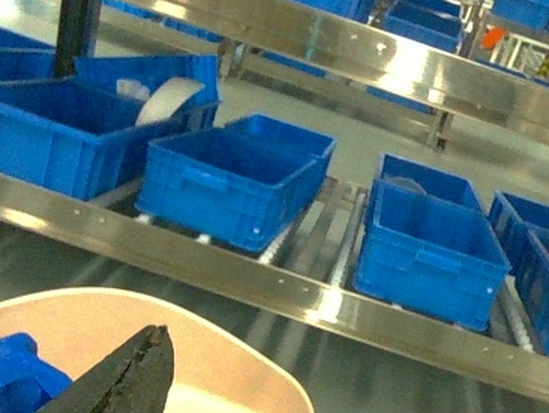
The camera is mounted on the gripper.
Prompt: What's the camera depth reading for the surface at x=260, y=224 (m)? No need to be exact.
Response: Approx. 1.4 meters

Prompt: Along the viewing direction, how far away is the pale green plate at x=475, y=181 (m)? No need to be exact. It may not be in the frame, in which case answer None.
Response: None

Prompt: Depth of the surface at x=243, y=386 from the viewer (m)? No need to be exact.
Response: Approx. 0.3 meters

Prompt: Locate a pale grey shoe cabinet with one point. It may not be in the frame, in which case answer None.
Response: None

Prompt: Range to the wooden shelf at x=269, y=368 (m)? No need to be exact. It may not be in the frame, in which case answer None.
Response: None

